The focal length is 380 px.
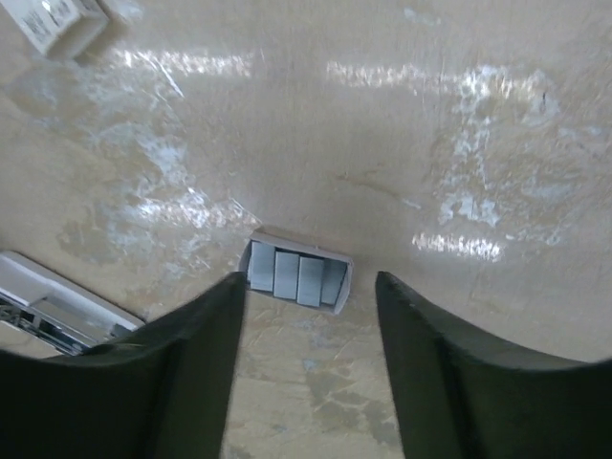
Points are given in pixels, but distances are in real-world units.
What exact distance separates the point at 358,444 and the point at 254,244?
147 millimetres

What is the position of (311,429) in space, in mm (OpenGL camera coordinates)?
(-1, -124, -238)

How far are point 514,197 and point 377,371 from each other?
122 mm

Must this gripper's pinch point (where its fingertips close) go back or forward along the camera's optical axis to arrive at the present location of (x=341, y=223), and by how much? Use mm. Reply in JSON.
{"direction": "forward", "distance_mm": 48}

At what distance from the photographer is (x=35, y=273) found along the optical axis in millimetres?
221

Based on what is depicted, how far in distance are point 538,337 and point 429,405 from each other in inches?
6.09

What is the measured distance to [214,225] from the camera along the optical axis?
0.207 m

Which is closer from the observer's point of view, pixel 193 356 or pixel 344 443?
pixel 193 356

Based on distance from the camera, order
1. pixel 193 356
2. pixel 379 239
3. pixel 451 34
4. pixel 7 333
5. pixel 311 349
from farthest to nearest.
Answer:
pixel 7 333, pixel 311 349, pixel 379 239, pixel 451 34, pixel 193 356

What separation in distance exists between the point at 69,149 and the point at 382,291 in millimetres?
186

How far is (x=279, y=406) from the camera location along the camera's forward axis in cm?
23.7

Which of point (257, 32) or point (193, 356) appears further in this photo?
point (257, 32)

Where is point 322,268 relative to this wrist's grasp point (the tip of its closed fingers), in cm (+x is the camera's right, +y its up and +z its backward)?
(0.6, 0.1, -4.4)

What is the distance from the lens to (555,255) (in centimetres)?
18.8

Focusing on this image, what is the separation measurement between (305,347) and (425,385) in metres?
0.143

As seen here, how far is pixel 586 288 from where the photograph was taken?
19.1cm

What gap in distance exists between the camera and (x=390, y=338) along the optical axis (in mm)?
121

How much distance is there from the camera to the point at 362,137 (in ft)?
0.604

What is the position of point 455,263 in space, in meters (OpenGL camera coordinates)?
(0.074, -0.015, -0.196)

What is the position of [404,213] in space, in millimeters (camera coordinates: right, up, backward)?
(47, 11, -192)

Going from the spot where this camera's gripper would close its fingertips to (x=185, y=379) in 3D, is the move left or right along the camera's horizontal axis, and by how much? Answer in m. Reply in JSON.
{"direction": "left", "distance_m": 0.026}

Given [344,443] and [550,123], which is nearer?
[550,123]

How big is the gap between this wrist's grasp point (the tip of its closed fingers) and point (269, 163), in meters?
0.074

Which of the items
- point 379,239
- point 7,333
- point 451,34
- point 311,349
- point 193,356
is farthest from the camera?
point 7,333

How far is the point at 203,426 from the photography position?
93 millimetres

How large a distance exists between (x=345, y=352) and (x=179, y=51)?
18.4 cm

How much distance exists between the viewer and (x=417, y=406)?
0.300 ft
